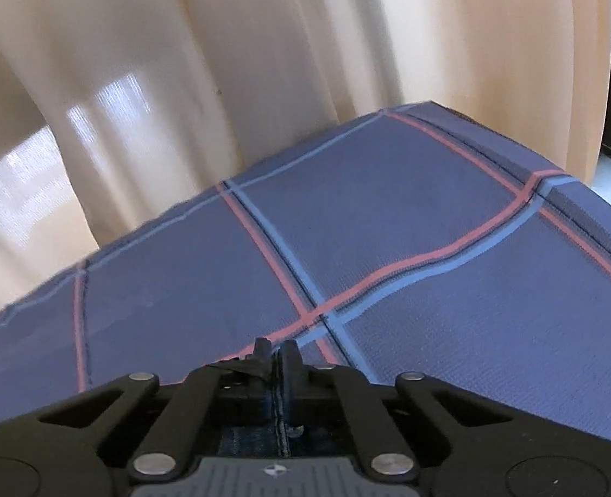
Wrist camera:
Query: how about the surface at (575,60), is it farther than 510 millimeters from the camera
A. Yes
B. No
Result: B
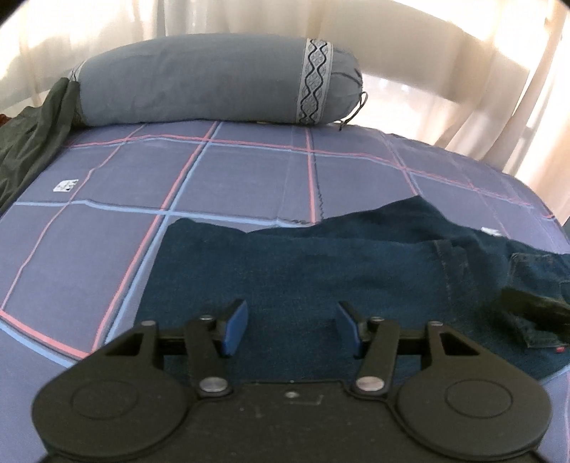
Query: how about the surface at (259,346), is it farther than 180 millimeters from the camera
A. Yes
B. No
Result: B
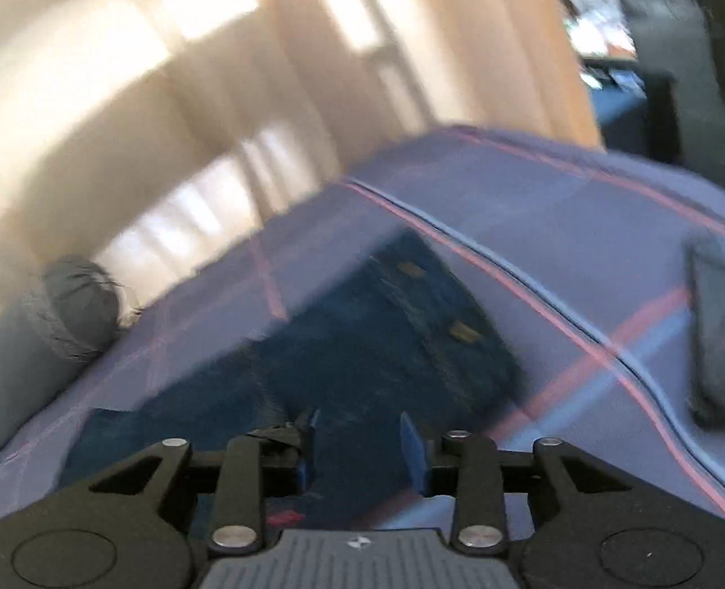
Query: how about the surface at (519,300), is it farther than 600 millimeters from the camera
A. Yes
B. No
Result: B
